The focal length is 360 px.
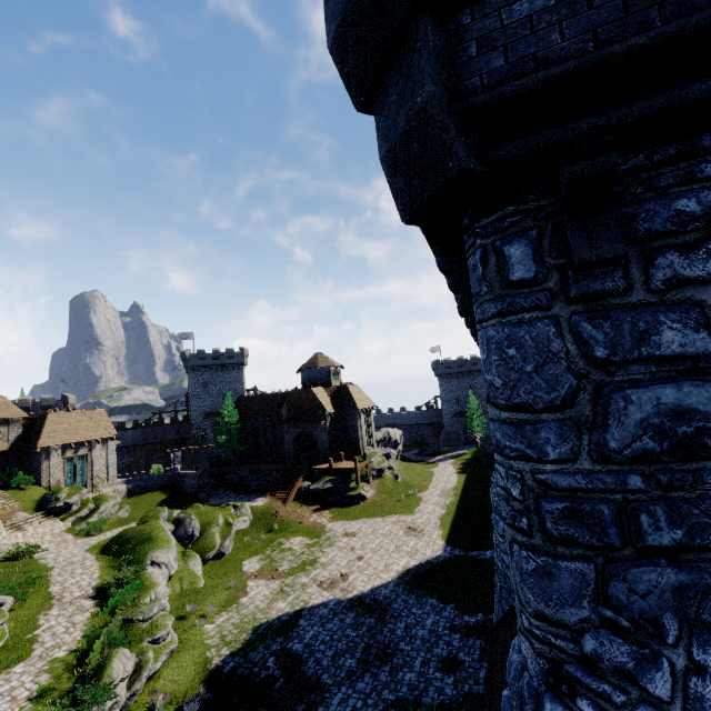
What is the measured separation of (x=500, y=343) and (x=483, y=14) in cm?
256

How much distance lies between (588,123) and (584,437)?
2271mm

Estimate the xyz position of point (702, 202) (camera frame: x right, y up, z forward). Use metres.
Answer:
(2.51, 1.10, 2.57)

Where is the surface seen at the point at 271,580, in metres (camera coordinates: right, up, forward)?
(-5.64, -15.13, 23.91)

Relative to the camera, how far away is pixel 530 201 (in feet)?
9.81

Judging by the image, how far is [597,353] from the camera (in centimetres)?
275

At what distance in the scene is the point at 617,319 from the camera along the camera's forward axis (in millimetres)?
2715

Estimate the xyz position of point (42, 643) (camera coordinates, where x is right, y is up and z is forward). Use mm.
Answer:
(-14089, -12988, 16016)

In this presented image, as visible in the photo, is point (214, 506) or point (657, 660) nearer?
point (657, 660)

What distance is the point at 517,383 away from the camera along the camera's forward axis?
9.82ft

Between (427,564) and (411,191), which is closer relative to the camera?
(411,191)

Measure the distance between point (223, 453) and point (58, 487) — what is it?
1687cm

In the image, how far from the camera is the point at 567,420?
2.79 metres

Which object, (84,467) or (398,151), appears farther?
(84,467)

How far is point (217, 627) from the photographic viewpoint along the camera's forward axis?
1933 cm

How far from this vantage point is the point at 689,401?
2.53 metres

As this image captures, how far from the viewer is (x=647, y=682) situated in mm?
2357

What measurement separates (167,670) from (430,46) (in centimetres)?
2298

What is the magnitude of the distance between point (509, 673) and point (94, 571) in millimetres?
27053

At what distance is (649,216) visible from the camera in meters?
2.68

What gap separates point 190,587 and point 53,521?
15571 millimetres

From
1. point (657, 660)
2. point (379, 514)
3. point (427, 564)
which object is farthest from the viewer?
point (379, 514)

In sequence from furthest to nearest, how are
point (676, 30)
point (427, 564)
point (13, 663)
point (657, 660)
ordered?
1. point (427, 564)
2. point (13, 663)
3. point (657, 660)
4. point (676, 30)
